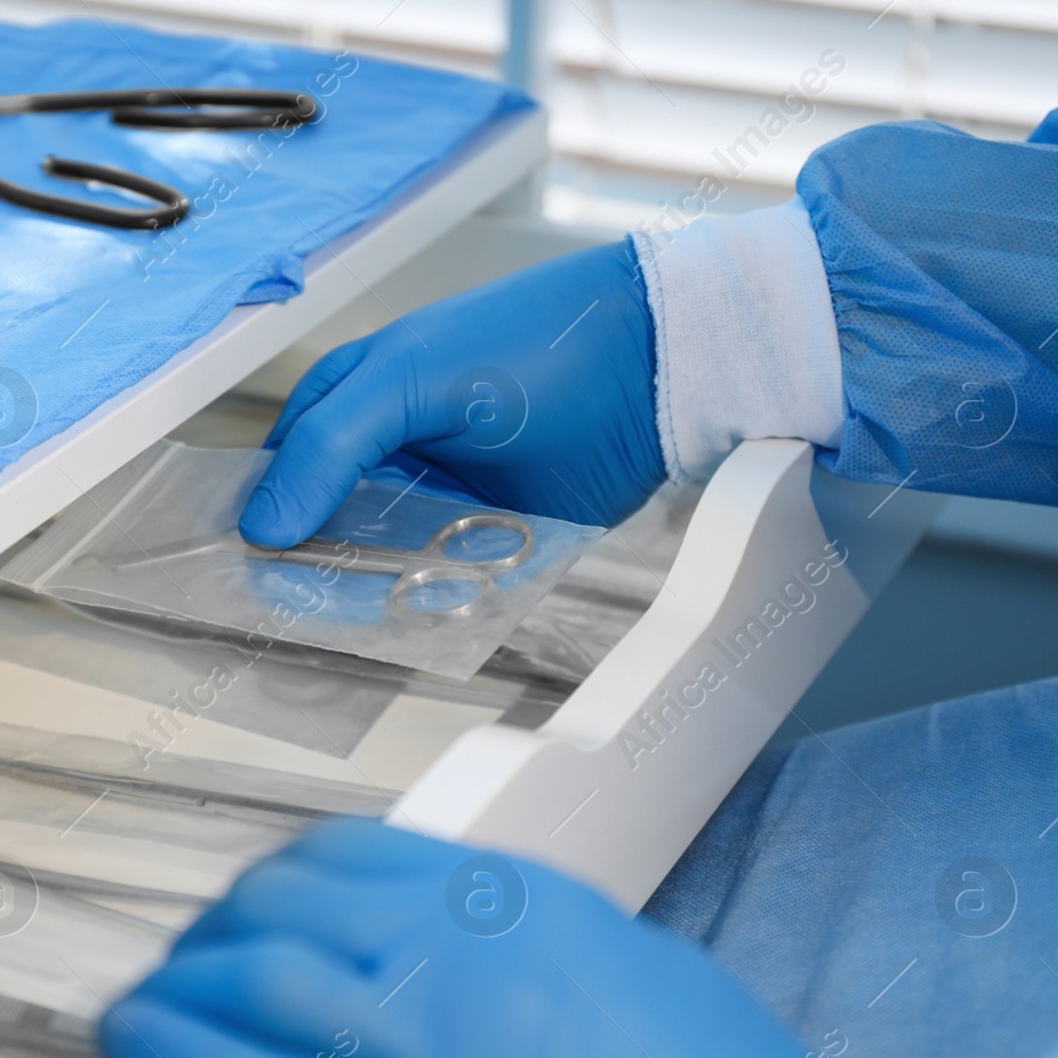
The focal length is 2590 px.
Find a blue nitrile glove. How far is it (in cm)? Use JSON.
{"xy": [486, 401], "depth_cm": 84.0}
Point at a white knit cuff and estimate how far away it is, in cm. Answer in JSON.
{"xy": [741, 335], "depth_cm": 82.0}
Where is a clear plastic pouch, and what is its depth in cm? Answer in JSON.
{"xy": [317, 584], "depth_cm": 78.0}
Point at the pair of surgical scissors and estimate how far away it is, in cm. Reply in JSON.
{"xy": [389, 562], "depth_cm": 78.2}
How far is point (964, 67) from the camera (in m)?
1.068
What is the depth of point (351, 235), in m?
0.854
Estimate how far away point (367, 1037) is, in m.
0.581
